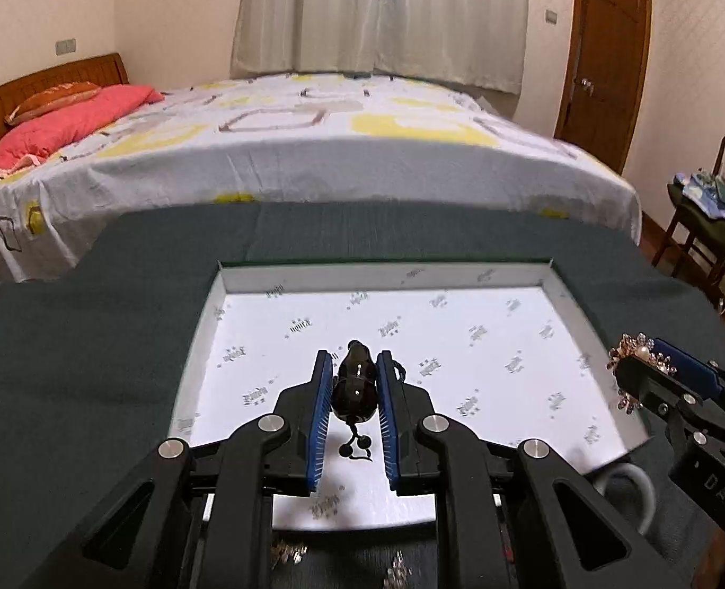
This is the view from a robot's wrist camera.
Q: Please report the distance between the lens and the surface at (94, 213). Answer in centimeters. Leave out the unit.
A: 46.4
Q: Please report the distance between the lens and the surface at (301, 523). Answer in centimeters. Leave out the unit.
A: 14.9
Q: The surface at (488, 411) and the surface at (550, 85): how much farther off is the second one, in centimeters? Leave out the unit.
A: 130.4
